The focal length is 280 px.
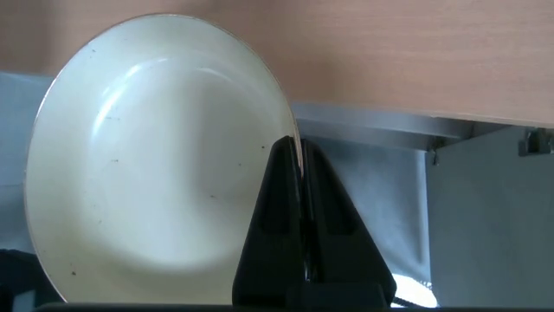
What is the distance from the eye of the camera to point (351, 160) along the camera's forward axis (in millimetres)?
962

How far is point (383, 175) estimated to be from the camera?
932mm

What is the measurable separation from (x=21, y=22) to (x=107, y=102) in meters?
0.343

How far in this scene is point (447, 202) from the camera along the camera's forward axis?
0.608m

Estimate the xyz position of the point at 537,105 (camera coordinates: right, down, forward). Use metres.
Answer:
(0.195, -0.038, 0.215)

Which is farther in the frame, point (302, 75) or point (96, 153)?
point (302, 75)

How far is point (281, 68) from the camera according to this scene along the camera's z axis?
27.2 centimetres

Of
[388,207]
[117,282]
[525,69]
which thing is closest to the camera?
[117,282]

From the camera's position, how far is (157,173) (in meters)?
0.175

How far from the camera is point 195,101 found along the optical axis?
0.550 ft

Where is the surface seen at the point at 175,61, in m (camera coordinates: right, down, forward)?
(-0.059, -0.055, 0.165)

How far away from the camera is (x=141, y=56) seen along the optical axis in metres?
0.164

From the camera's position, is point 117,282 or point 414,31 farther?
point 414,31

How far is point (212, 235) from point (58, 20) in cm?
38.0

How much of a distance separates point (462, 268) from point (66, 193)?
60.3cm

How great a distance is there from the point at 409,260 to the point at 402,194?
218mm

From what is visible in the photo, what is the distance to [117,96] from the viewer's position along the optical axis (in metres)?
0.177

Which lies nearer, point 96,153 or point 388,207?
point 96,153

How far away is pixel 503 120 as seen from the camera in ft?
0.719

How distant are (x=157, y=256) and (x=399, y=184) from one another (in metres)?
0.881

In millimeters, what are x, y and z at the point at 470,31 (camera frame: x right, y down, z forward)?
(158, -102, 232)

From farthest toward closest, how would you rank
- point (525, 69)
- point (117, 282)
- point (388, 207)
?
point (388, 207) > point (525, 69) > point (117, 282)

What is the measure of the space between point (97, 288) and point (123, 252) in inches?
0.86
